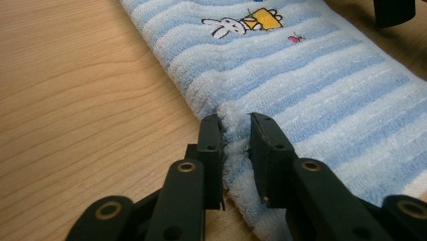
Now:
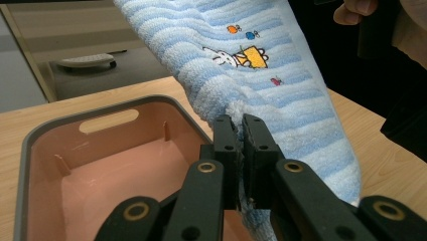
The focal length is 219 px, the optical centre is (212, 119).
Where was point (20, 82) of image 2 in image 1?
out of view
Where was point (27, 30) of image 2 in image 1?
out of view
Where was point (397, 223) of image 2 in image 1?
on the gripper
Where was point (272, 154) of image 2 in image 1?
on the gripper
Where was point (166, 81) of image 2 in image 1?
out of view
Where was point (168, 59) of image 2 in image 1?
moved
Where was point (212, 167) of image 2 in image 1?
on the gripper
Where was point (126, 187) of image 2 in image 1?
out of view
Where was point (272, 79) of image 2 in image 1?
moved
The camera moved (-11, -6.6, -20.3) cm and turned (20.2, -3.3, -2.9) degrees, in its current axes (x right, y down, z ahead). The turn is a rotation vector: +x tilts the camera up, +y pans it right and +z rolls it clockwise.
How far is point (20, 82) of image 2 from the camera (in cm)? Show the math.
Same point in image 1: out of view, so can't triangulate
Estimated depth ≈ 114.8 cm
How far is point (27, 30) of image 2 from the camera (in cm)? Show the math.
Same point in image 1: out of view, so can't triangulate
Estimated depth ≈ 107.0 cm
